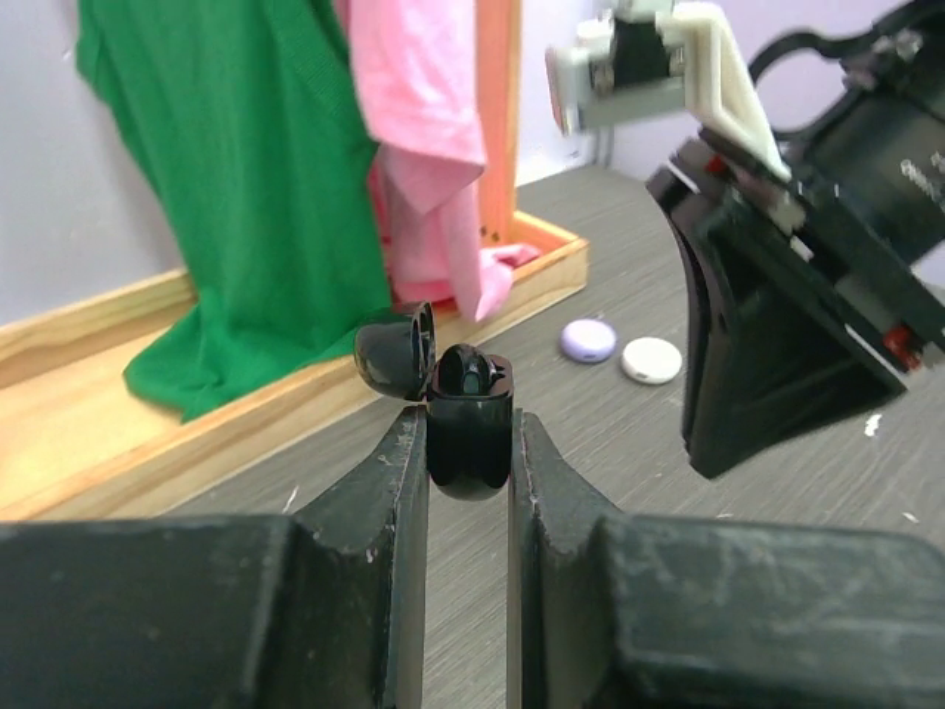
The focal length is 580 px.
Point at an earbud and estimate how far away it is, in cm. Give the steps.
Position in the image: (467, 372)
Opposite edges: (439, 370), (496, 370)
Size in the image = 496 − 439 = 57 px
True size ≈ 1.3 cm
Distance = focal length × true size ÷ size in the image = 580 × 1.3 ÷ 57 = 13.2 cm
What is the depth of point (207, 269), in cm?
51.4
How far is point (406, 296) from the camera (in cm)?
47.0
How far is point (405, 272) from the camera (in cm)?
44.5
